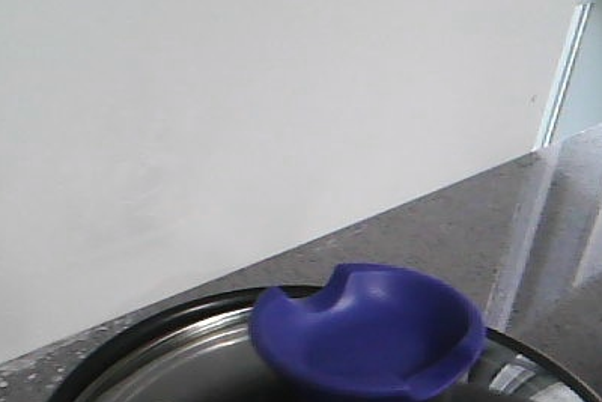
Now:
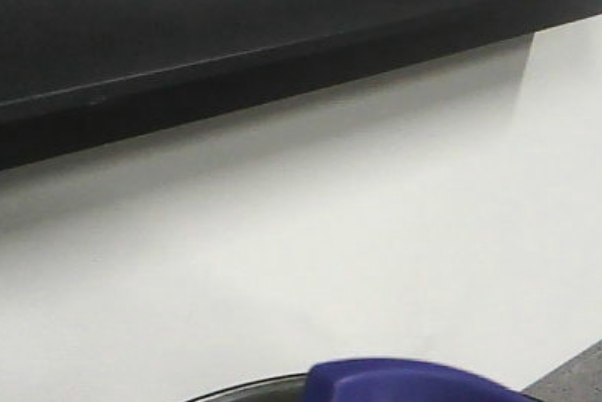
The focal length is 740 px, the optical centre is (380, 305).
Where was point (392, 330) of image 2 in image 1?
[100, 145]
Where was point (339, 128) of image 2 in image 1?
out of view
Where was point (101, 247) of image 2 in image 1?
out of view
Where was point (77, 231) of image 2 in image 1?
out of view
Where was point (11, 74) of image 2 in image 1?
out of view
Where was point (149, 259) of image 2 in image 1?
out of view
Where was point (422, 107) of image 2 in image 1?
out of view
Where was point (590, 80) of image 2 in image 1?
out of view
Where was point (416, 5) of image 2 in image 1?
out of view
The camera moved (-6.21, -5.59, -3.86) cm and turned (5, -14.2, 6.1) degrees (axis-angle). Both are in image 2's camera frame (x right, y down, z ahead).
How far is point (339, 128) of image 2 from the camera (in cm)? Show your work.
In image 1: out of view, so can't triangulate
Depth ≈ 39.5 cm
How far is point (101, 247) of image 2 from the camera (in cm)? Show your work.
In image 1: out of view, so can't triangulate
Depth ≈ 33.2 cm
